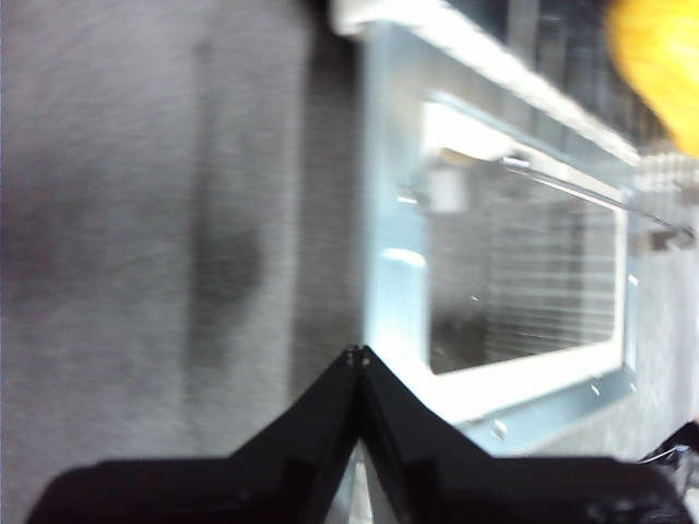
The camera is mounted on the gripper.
Estimate the distance between the camera and pixel (355,121). Report lengths in inches. Leave out the unit.
=> 8.3
More than 10 in between the camera and pixel (203,39)?
=> no
Measure the straight-line distance from pixel (551,437) to pixel (355,121). Report lengths in inches. Leave out the unit.
=> 7.0
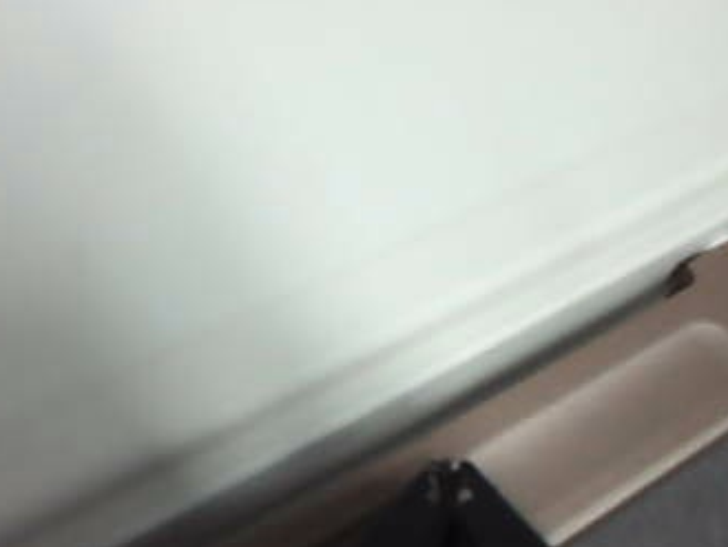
Estimate the distance between the camera and pixel (680,246). Report lengths in inches. Leave out the unit.
=> 6.1
More than 3 in between the camera and pixel (465,187)?
=> yes
Measure the straight-line distance from pixel (680,246) to pixel (695,193). Report lengths in inches. Leave out the unit.
=> 0.4
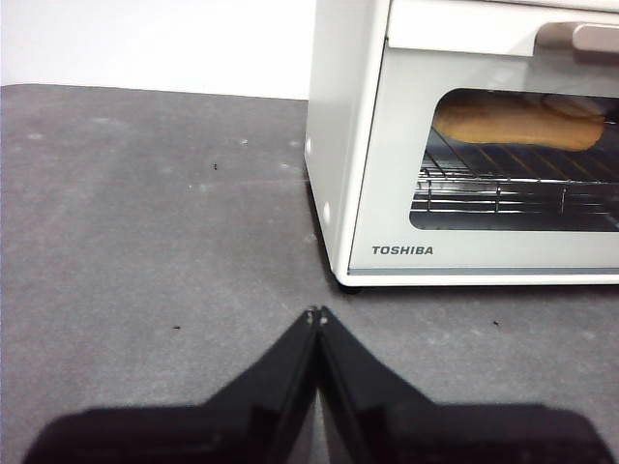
Estimate the distance between the camera and pixel (240,82). Report lengths in inches. Leave out the unit.
=> 26.8
More than 23 in between the camera and pixel (500,301)?
=> no
Measure the straight-line distance from pixel (45,35) to pixel (500,301). Report lengths in inches. Leave out the unit.
=> 26.8
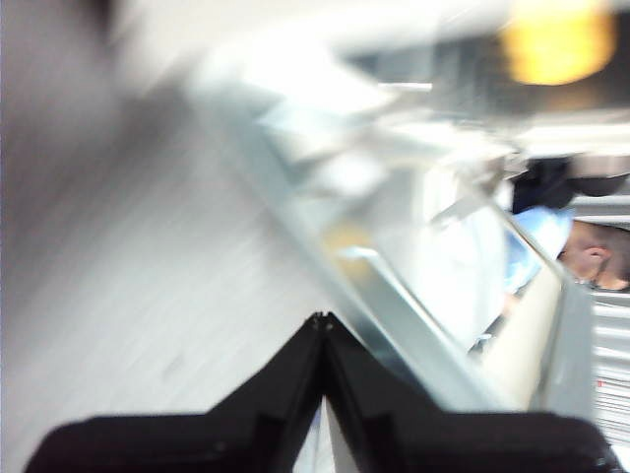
Estimate the distance between the camera and pixel (362,377). Report lengths in inches. Leave out the unit.
=> 3.6
More than 3.2 in between the camera and pixel (180,300)?
=> yes
Measure the straight-line distance from pixel (362,377) to pixel (335,311). Report lengths in inches. Leave out the unit.
=> 8.4
